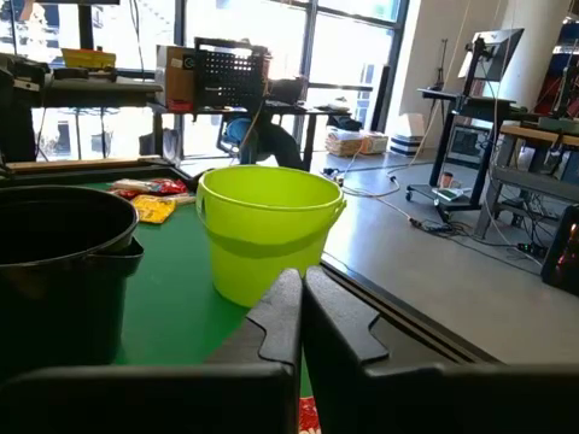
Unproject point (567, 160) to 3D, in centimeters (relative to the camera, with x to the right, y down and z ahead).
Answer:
(208.2, -42.0, 303.4)

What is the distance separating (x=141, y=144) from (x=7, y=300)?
322.7cm

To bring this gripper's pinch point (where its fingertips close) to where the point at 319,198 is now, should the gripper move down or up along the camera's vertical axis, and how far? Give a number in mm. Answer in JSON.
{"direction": "up", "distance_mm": 39}

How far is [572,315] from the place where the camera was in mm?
2138

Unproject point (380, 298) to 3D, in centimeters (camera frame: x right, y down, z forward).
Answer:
(9.4, 8.5, 41.1)

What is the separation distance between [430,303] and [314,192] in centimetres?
183.9

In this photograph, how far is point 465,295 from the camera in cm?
219.5

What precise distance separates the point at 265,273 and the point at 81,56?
1.091 meters

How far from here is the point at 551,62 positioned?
388.9 cm

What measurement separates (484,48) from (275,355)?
12.552 feet

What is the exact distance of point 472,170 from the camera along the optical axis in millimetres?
4432

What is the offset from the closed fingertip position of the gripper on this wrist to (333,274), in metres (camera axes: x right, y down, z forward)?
(0.045, 0.047, 0.344)

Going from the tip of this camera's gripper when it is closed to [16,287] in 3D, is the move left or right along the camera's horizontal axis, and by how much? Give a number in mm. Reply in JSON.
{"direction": "left", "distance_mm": 163}

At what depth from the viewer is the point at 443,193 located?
143.78 inches

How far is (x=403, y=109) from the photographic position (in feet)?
16.462

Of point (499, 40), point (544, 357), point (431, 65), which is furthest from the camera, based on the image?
point (431, 65)

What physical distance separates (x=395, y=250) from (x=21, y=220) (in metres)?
2.544

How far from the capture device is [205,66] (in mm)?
2390

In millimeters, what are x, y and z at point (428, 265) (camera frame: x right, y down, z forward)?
(872, 309, 2511)

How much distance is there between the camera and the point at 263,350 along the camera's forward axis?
6.1 centimetres

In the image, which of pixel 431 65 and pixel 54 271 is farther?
pixel 431 65

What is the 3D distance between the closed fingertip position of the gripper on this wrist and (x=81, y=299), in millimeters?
203

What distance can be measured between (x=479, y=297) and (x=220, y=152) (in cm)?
256.0

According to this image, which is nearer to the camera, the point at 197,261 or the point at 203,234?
the point at 197,261

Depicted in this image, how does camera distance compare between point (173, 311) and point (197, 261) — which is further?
point (197, 261)

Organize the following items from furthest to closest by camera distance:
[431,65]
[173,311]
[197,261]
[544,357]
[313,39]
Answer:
[431,65] → [313,39] → [544,357] → [197,261] → [173,311]

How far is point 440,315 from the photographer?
197.8 centimetres
